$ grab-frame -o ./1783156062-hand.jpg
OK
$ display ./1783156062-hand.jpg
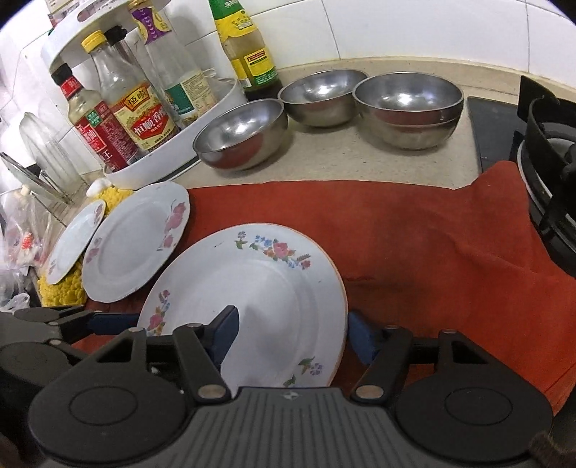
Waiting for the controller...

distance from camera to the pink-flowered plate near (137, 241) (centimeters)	27.8
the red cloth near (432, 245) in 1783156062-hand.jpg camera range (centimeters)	16.1
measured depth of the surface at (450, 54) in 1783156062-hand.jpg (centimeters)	26.2
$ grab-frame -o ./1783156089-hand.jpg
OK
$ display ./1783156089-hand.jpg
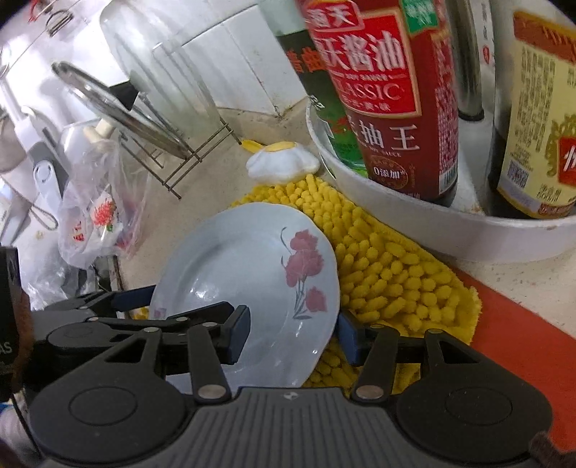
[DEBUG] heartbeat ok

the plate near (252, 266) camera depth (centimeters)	18.1
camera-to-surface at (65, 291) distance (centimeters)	30.9
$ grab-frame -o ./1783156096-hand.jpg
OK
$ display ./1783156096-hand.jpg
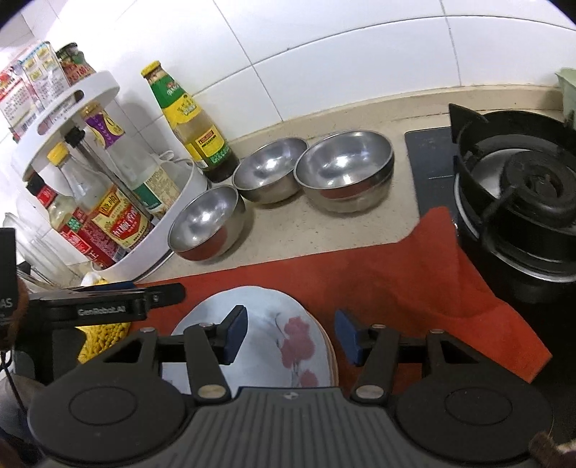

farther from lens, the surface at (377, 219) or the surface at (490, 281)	surface at (377, 219)
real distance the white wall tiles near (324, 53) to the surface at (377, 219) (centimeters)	27.1
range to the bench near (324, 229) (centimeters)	29.3
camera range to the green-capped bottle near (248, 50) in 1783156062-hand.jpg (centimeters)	33.3
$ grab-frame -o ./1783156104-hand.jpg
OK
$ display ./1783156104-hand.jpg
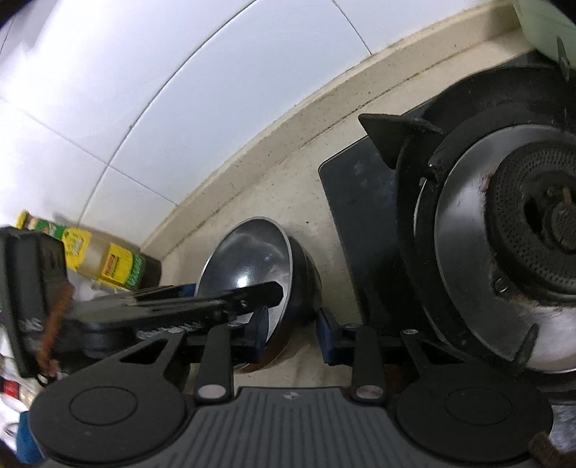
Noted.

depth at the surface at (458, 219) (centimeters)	14.2
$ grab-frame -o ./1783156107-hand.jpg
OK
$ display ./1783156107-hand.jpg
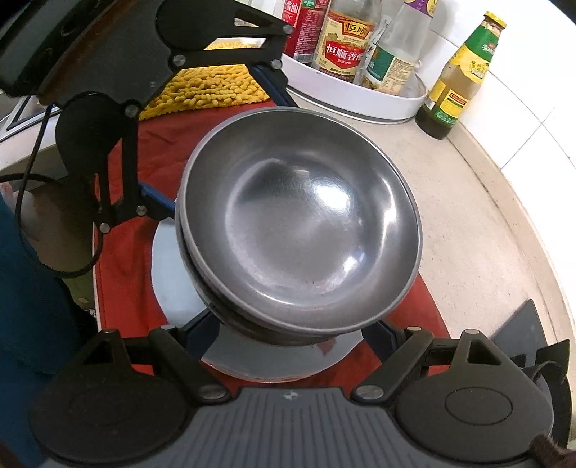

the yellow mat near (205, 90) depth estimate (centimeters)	29.2
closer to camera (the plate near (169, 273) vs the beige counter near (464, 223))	plate
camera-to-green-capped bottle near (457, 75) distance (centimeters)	28.0
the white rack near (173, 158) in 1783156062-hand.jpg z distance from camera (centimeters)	33.0
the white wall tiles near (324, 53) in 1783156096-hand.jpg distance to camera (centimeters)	32.2
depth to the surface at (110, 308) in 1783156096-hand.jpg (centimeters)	14.6
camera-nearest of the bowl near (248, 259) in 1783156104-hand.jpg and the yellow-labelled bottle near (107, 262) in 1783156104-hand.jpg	bowl
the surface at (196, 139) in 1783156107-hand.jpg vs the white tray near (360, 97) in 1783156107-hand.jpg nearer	surface at (196, 139) in 1783156107-hand.jpg
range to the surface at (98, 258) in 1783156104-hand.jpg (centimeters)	31.8
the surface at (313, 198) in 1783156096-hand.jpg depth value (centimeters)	27.0
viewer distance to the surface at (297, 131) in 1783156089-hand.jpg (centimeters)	26.7
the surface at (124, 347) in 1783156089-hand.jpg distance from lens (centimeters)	7.1
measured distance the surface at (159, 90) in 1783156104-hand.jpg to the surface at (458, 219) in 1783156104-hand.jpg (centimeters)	28.9
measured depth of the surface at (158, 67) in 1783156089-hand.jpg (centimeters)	24.0
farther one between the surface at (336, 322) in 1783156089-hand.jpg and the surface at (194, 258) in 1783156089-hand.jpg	surface at (194, 258) in 1783156089-hand.jpg
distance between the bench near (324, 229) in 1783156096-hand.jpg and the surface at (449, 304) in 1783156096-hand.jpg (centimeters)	16.8
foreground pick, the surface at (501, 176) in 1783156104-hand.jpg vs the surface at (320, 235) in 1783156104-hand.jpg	surface at (501, 176) in 1783156104-hand.jpg
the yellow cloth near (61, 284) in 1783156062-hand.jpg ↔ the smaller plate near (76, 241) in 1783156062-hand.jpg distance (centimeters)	10.9
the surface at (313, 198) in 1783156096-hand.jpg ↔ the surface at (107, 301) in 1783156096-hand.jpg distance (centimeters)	21.1
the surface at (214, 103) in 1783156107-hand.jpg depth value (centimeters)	29.1
